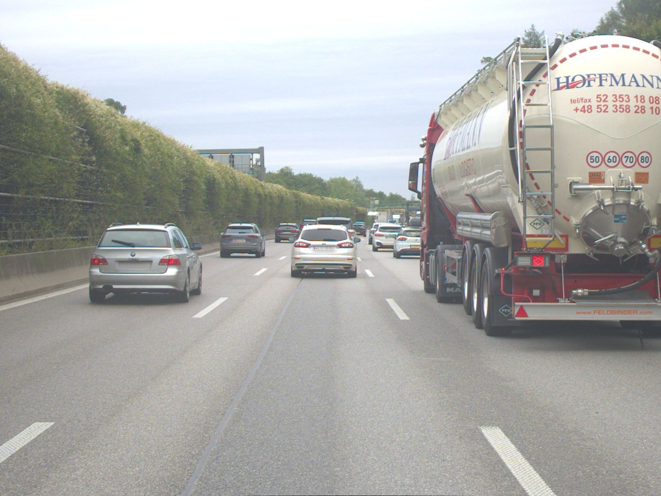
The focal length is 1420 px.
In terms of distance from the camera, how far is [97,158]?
40395 mm

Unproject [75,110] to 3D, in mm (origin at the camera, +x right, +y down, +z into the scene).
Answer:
(-6755, -3600, 37547)

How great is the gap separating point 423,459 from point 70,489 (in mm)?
2317

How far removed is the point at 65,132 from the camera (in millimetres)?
33464

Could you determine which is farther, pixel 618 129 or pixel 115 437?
pixel 618 129

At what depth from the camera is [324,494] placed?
25.8 ft

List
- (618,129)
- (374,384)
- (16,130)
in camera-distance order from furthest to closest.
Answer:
1. (16,130)
2. (618,129)
3. (374,384)

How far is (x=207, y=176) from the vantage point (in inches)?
2616

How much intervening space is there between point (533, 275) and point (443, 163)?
1171cm

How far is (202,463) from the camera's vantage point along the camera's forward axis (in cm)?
879

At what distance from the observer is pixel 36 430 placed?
10.2m

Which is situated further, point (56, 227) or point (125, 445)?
point (56, 227)

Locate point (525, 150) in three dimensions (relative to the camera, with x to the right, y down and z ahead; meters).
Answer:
(2.23, -1.10, 16.14)

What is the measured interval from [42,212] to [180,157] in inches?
927

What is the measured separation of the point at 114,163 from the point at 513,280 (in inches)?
1048

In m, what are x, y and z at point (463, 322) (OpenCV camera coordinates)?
(2.00, 1.11, 21.32)

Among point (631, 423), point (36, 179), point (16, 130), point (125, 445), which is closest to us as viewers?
point (125, 445)

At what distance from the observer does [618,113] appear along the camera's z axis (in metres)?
15.4

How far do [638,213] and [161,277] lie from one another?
34.9 ft

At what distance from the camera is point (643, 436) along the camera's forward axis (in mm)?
10258

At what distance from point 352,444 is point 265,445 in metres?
0.60

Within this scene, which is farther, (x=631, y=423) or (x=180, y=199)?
(x=180, y=199)

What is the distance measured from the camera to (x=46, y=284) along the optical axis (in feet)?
95.0
